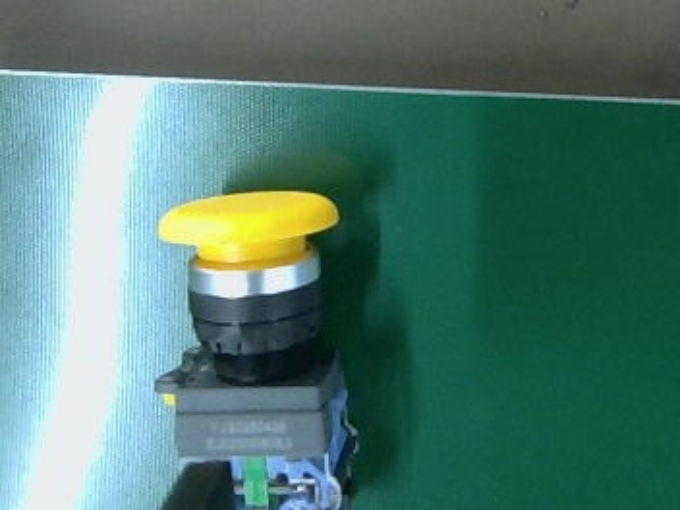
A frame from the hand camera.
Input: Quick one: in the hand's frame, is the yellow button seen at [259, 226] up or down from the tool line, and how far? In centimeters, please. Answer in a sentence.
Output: The gripper's vertical error to the yellow button seen at [259, 226], expressed in its own frame, is 3.9 cm up.
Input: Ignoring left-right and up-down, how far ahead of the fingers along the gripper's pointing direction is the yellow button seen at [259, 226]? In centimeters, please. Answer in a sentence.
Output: The approach depth from the fingertips to the yellow button seen at [259, 226] is about 4.2 cm.
